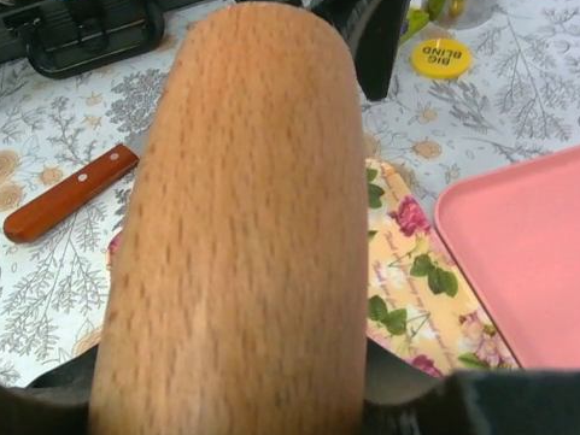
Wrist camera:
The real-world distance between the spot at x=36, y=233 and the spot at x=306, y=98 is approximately 354 millimetres.
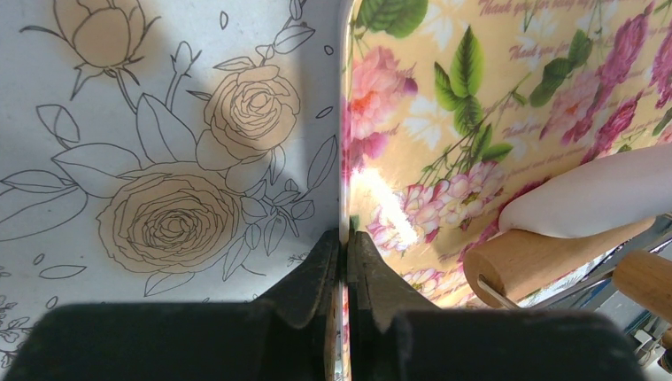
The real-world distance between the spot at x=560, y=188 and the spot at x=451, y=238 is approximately 61 millimetres.
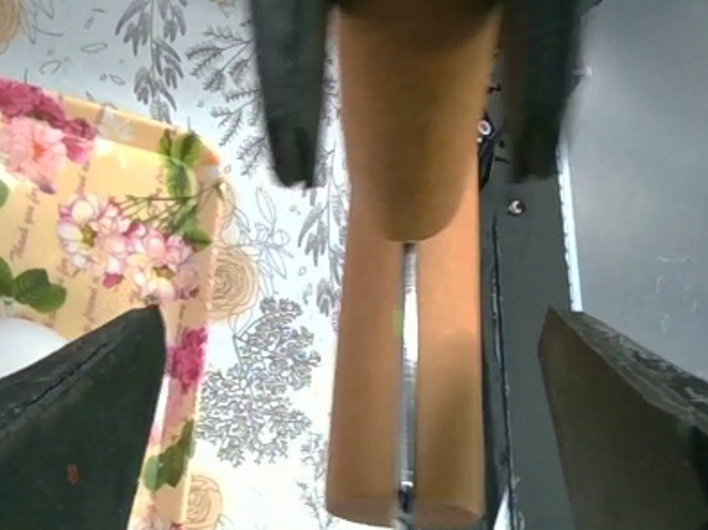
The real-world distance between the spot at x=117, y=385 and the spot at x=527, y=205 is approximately 402 millimetres.
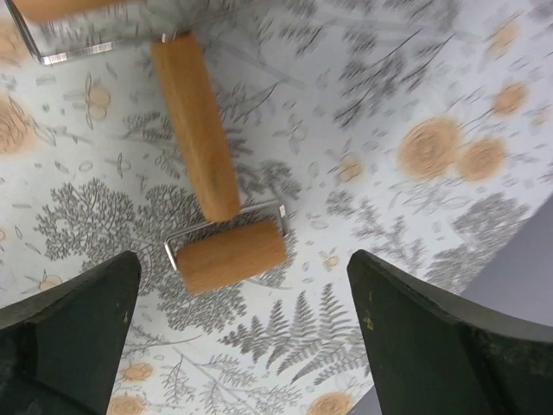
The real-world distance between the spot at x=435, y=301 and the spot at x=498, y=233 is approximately 230 millimetres.
